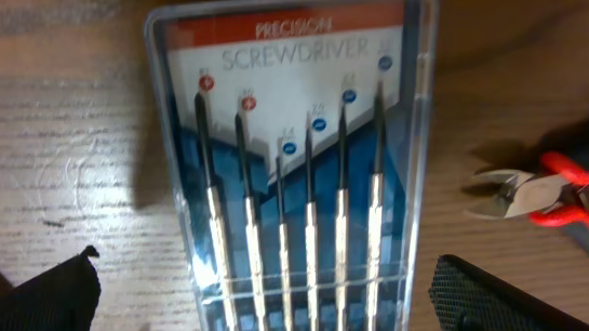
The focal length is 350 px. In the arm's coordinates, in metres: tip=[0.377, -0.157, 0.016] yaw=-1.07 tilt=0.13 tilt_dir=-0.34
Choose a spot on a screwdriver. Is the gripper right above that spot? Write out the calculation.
Screwdriver: pixel (217, 227)
Spot straight below the gripper: (254, 236)
Gap right in the image ≈ -0.012 m
Gap up in the image ≈ 0.003 m
Image right, in the arm's axes = (cos(yaw), sin(yaw)) = (cos(-1.07), sin(-1.07)) = (0.480, -0.877)
Image up, in the arm's axes = (-sin(yaw), cos(yaw)) = (0.877, 0.480)
Move = gap right · image right + gap up · image up = -0.012 · (0.480, -0.877) + 0.003 · (0.877, 0.480) = (-0.003, 0.012) m
Target = tip + move = (0.377, -0.157) + (-0.003, 0.012) = (0.374, -0.145) m
Length of the move = √((-0.003)² + 0.012²) = 0.012 m
Lined up (within 0.02 m)? 0.012 < 0.02, so yes
